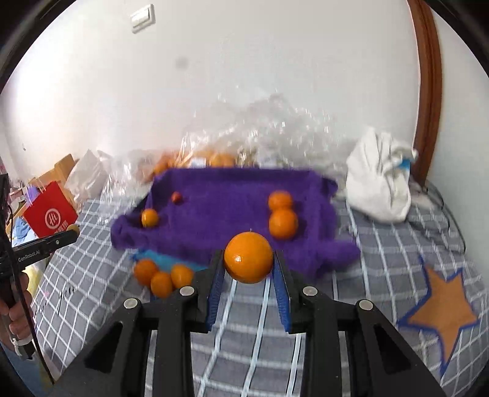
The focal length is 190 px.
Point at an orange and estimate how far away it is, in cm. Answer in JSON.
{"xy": [248, 261], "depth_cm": 10.2}
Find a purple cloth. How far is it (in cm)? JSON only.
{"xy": [232, 214], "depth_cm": 32.4}
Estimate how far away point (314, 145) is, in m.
0.410
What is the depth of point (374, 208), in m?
0.251
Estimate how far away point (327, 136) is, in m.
0.387
